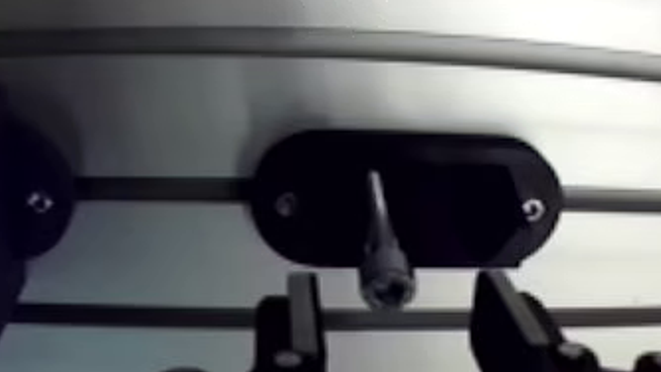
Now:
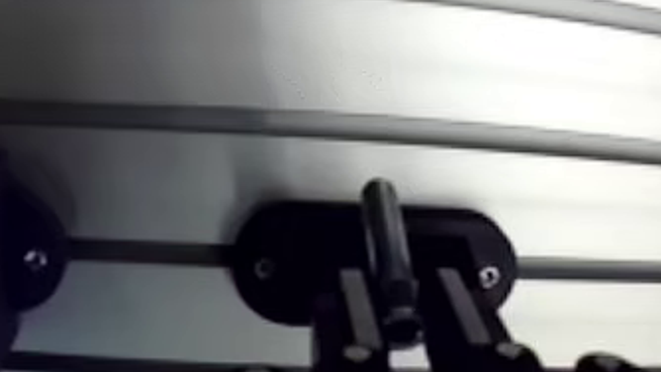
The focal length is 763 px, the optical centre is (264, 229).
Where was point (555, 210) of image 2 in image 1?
[603, 136]
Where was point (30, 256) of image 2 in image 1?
[34, 199]
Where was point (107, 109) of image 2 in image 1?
[112, 35]
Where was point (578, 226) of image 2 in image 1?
[628, 154]
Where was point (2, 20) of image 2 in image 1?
out of view
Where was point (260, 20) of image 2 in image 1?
out of view
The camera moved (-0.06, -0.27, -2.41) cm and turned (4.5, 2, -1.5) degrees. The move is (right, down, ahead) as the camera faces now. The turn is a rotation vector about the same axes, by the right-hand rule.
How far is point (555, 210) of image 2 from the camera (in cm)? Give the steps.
Same point in image 1: (603, 136)
Lens distortion: too large to triangulate
Depth ≈ 27.2 cm
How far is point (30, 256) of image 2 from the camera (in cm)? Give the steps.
Same point in image 1: (34, 199)
Lens distortion: too large to triangulate
Depth ≈ 26.2 cm
